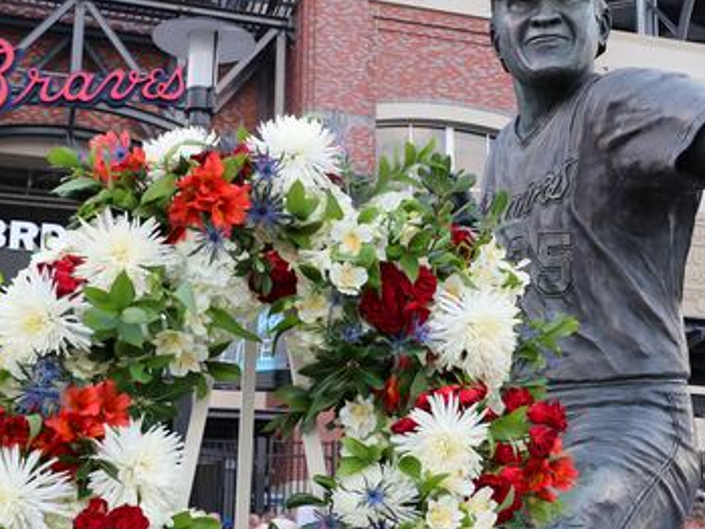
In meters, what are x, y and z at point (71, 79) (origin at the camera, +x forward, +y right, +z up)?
(18.15, -4.41, 2.90)

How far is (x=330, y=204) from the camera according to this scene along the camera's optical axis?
2.32 metres

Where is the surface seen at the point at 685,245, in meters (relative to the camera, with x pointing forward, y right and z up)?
(3.09, 0.93, 0.05)

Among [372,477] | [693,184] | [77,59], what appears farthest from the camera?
[77,59]

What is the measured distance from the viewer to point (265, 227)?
229 cm

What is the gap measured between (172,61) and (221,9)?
4.50ft

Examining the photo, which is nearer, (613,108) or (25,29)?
(613,108)

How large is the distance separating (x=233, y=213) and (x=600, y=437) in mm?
1105

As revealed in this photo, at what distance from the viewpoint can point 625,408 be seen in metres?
2.79

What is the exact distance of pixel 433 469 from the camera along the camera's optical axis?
2.14 meters

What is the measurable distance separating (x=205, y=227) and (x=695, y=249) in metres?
22.4

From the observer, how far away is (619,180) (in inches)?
113

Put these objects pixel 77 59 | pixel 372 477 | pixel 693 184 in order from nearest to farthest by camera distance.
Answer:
pixel 372 477 < pixel 693 184 < pixel 77 59

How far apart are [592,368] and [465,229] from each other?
621mm

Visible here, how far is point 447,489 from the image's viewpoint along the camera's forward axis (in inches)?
84.5

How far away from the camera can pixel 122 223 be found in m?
2.27

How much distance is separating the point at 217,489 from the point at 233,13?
8.61 meters

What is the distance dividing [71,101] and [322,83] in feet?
13.6

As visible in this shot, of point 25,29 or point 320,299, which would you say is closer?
point 320,299

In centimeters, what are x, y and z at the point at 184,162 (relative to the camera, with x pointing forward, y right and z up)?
(233, -34, 21)

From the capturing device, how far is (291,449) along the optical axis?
1429 centimetres

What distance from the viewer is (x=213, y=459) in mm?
14656

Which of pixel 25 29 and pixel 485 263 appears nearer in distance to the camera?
pixel 485 263
